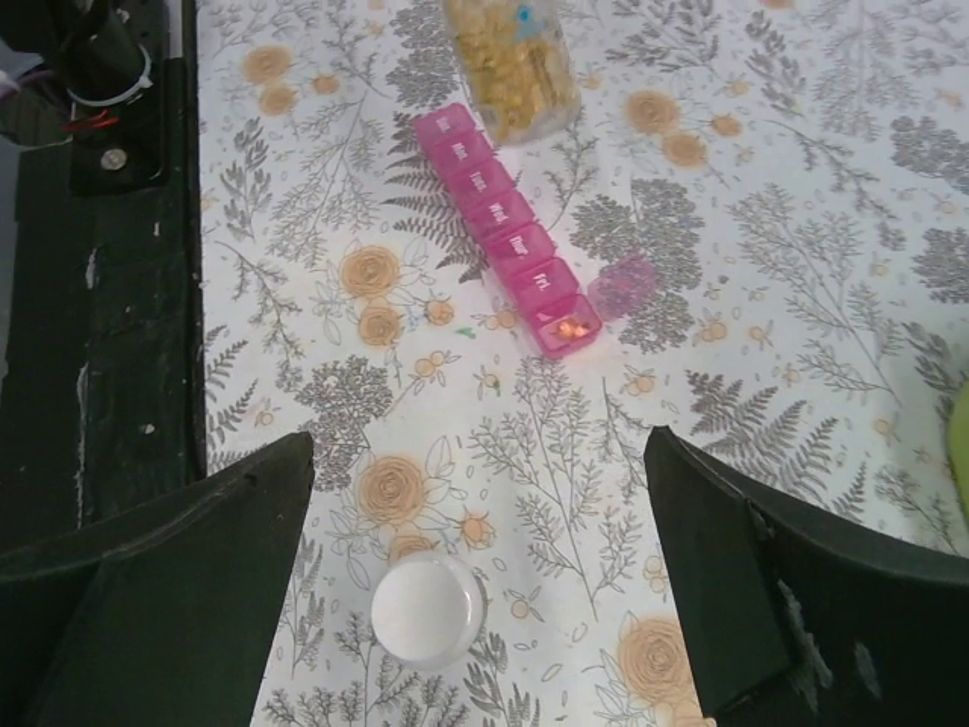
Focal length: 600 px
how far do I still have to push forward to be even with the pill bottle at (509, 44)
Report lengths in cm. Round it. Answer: 19 cm
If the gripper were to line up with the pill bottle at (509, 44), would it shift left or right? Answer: right
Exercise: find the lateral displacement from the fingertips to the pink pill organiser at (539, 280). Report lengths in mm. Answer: right 34 mm
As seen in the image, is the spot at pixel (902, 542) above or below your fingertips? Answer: below
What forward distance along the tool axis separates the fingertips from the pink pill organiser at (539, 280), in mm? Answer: 194 mm
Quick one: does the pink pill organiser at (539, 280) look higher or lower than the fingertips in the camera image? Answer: higher
